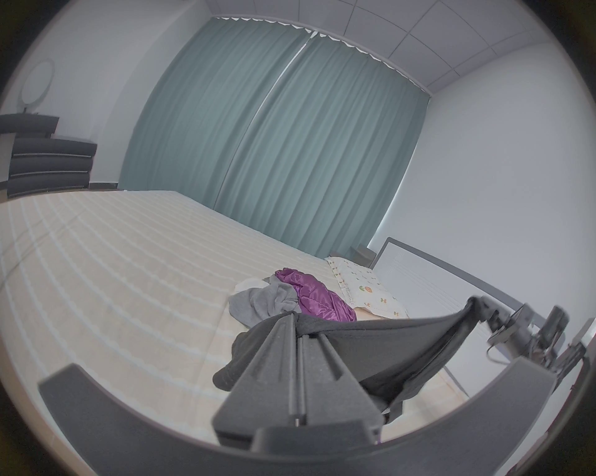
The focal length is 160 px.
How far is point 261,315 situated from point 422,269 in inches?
41.21

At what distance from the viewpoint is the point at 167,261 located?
443mm

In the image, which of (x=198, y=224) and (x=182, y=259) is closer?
(x=182, y=259)

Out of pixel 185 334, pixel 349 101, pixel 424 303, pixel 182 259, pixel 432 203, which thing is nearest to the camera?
pixel 185 334

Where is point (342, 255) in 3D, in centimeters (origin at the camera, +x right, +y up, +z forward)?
(51.2, -19.3, 177.9)

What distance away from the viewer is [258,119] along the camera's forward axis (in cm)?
136.8

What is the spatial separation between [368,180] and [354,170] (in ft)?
0.625

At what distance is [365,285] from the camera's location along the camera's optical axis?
2.897 feet

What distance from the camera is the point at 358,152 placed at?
1481 mm

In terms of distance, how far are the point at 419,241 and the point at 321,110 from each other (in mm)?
1527

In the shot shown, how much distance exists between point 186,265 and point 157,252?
4.64 inches

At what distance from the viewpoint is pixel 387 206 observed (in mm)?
1628

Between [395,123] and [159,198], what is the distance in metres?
2.348

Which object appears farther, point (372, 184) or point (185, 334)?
point (372, 184)

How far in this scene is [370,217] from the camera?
1689mm

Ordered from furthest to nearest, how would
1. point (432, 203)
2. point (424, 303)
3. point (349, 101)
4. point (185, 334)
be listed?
point (349, 101), point (432, 203), point (424, 303), point (185, 334)

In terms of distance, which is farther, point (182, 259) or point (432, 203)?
point (432, 203)

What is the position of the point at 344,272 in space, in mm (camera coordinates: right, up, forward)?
(325, -240, 1073)

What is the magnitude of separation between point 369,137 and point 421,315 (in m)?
1.677

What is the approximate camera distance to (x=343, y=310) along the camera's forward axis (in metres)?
0.529

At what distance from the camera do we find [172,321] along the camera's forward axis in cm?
28.3

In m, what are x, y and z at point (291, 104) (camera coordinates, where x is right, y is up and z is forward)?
(-0.066, 1.354, 1.340)

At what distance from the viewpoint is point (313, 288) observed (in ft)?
1.775
